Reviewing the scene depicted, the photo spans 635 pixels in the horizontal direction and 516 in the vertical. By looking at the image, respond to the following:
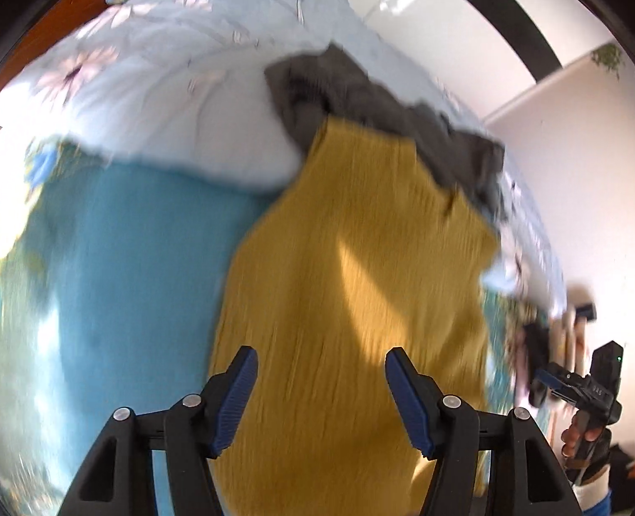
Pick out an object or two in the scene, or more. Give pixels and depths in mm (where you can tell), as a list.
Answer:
- pale blue flowered quilt [157,73]
- mustard-yellow knitted sweater [352,290]: 277 mm

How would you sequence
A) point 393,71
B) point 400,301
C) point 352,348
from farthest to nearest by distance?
point 393,71 → point 400,301 → point 352,348

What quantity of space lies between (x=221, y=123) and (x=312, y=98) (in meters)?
0.122

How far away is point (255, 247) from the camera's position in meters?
0.238

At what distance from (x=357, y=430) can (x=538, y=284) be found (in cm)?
71.5

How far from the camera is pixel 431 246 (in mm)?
334

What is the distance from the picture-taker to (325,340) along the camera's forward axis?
0.247 meters

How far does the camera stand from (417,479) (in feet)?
0.734

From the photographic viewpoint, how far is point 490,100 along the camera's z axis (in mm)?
1138

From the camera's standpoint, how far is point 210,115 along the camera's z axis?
0.232m

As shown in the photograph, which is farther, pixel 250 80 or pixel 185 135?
pixel 250 80

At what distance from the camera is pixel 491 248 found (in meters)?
0.380

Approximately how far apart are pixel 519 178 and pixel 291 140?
55.20 inches

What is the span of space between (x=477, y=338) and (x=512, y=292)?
255mm

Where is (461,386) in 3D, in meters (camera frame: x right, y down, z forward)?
(0.227, 0.195, 0.319)

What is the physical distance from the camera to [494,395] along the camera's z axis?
0.369 m

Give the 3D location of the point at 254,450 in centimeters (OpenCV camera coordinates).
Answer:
(-5.8, 17.2, 17.9)

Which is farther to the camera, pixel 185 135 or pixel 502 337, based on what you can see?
pixel 502 337
